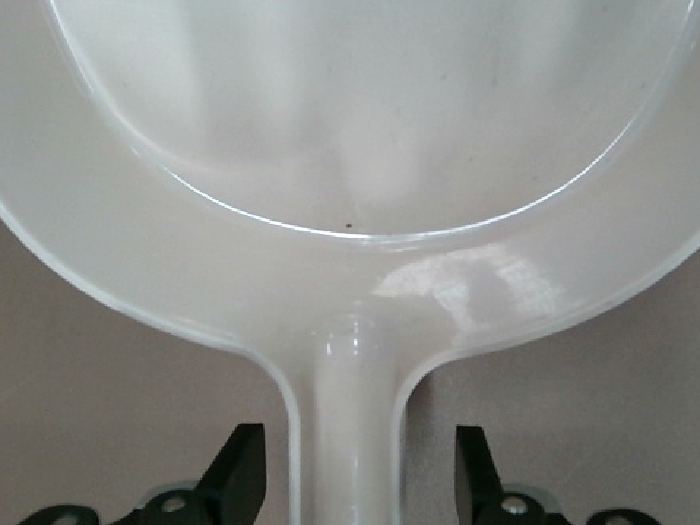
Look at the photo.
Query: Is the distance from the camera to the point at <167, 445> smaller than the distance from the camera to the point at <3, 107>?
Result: no
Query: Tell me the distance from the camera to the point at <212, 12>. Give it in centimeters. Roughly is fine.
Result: roughly 18 cm
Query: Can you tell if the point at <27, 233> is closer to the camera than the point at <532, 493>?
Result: no
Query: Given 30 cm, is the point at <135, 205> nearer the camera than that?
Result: yes
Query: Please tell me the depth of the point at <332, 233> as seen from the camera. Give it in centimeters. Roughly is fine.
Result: roughly 19 cm
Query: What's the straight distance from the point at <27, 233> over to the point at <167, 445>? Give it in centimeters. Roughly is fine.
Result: roughly 13 cm
